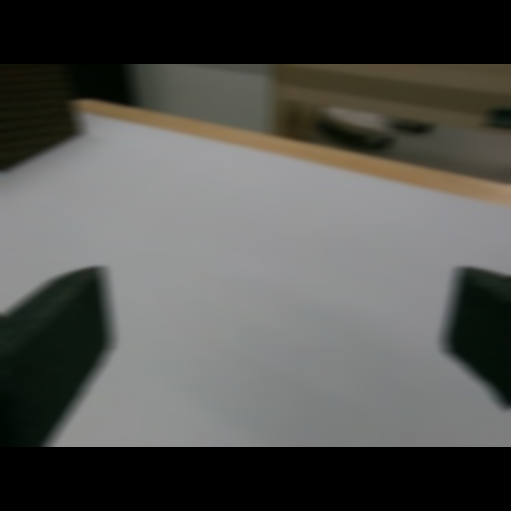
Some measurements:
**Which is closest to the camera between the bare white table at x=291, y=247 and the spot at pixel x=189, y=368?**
The spot at pixel x=189, y=368

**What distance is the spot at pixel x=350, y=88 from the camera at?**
About 1334 mm

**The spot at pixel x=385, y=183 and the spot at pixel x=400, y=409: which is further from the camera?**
The spot at pixel x=385, y=183

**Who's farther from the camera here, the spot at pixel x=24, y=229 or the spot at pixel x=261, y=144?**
The spot at pixel x=261, y=144

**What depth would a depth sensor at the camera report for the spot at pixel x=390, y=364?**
About 237 mm

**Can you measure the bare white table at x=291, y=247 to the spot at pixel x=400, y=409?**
About 162 mm

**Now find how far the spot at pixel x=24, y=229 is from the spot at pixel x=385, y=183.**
About 399 mm

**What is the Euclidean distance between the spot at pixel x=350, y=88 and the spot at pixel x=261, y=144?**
About 999 mm

